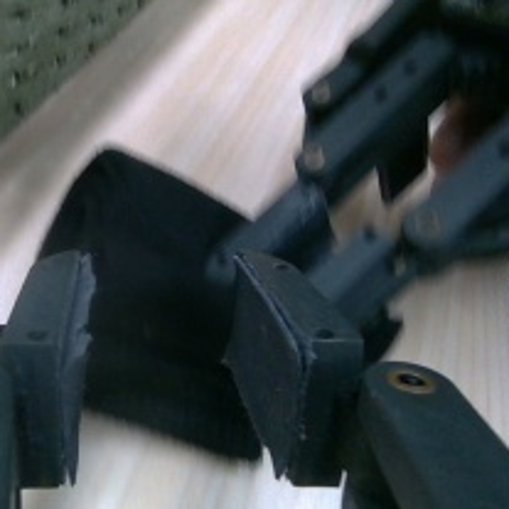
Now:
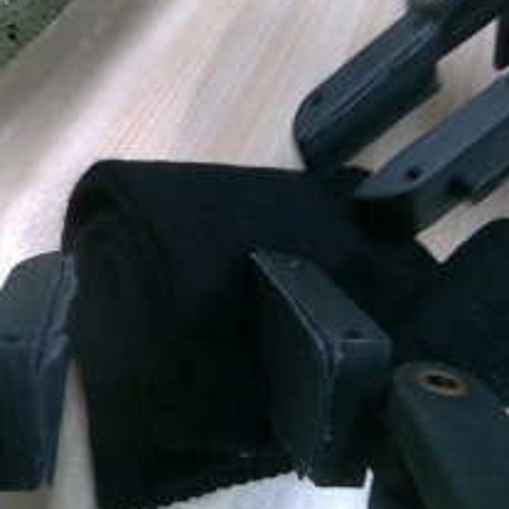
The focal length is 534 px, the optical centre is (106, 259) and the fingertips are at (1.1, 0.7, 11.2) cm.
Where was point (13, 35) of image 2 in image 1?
[18, 110]
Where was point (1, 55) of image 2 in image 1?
[7, 125]
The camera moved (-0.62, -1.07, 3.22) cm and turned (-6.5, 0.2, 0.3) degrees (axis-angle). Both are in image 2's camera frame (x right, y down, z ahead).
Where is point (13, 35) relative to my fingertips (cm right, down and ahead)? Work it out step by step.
Same point in image 1: (18, 110)
Lens distortion: small
Corrected for the turn = (18, 110) rotated by (6.5, -0.2, -0.3) degrees = (12, 43)
Disparity in y = 43 - 35 = 8 px, too small to triangulate
Depth: about 15.0 cm
Right of the camera = (x - centre x) * depth / focal length = (13 - 106) * 15.0 / 534 = -2.6 cm
Down from the camera = (y - centre y) * depth / focal length = (35 - 259) * 15.0 / 534 = -6.3 cm
From the fingertips = (right, down, depth) - fingertips = (-2.6, -6.3, 15.0) - (1.1, 0.7, 11.2) = (-3.7, -7.0, 3.8) cm
Between the fingers? no
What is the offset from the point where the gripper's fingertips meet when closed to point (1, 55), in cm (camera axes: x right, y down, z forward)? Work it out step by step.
Same point in image 1: (7, 125)
Lens distortion: small
Corrected for the turn = (7, 125) rotated by (6.5, -0.2, -0.3) degrees = (1, 59)
Disparity in y = 59 - 55 = 4 px, too small to triangulate
Depth: about 14.7 cm
Right of the camera = (x - centre x) * depth / focal length = (1 - 106) * 14.7 / 534 = -2.9 cm
Down from the camera = (y - centre y) * depth / focal length = (55 - 259) * 14.7 / 534 = -5.6 cm
From the fingertips = (right, down, depth) - fingertips = (-2.9, -5.6, 14.7) - (1.1, 0.7, 11.2) = (-4.0, -6.3, 3.5) cm
Between the fingers? no
